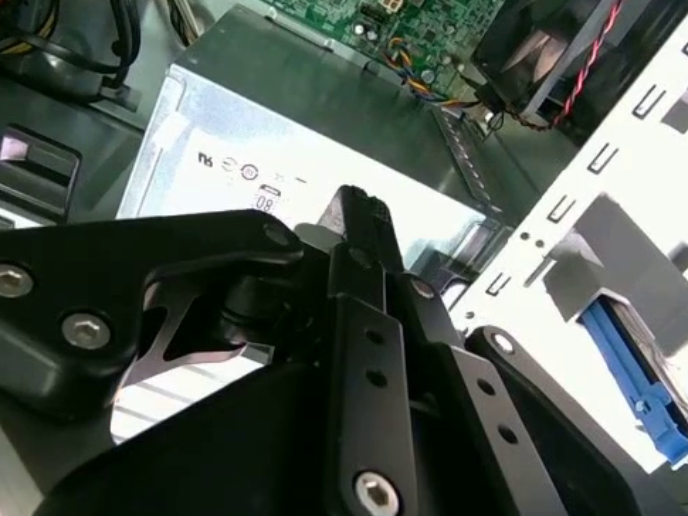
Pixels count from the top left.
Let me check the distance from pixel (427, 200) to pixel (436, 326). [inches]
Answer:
around 4.5 in
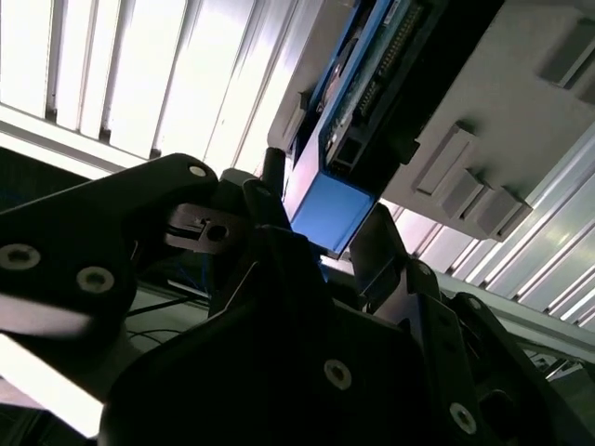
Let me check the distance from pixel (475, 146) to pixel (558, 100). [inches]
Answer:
around 2.3 in
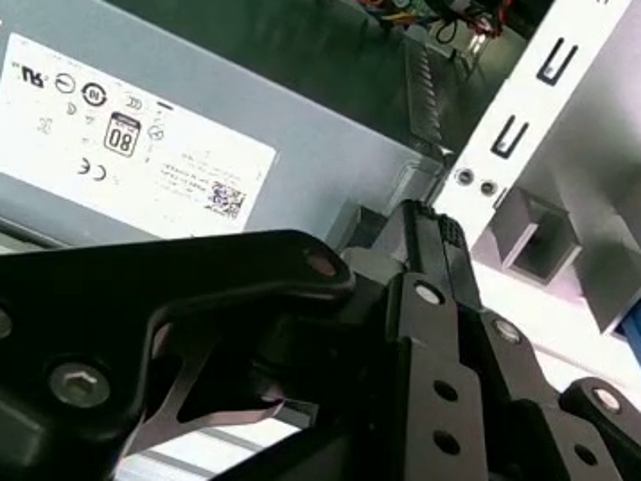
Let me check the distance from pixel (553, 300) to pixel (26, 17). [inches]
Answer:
around 12.4 in
